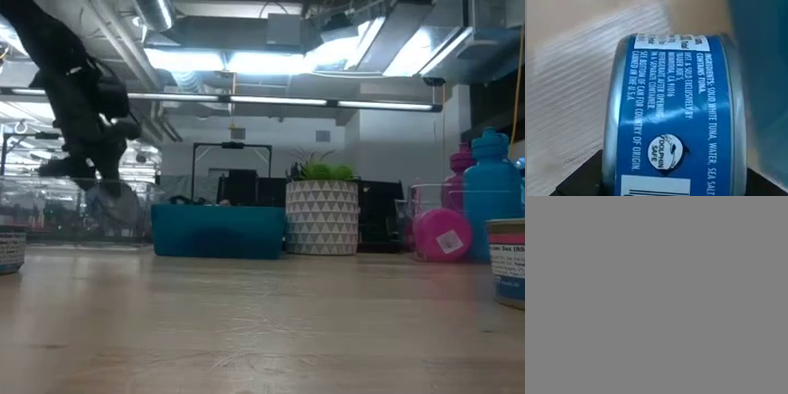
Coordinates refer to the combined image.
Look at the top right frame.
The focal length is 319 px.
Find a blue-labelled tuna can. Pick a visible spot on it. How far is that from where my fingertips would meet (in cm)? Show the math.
Where the fingertips would meet: pixel (650, 163), depth ~ 11.0 cm
Blue-labelled tuna can: pixel (676, 126), depth ~ 7.3 cm
Forward = object depth - fingertip depth = 7.3 - 11.0 = -3.7 cm
Right of the fingertips ~ 0.3 cm
Down from the fingertips ~ -1.5 cm
Total distance = sqrt(forward**2 + right**2 + down**2) = sqrt((-3.7)**2 + 0.3**2 + (-1.5)**2) = 4.0 cm
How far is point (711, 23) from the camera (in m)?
0.221
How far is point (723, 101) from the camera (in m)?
0.074
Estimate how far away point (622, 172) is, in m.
0.073
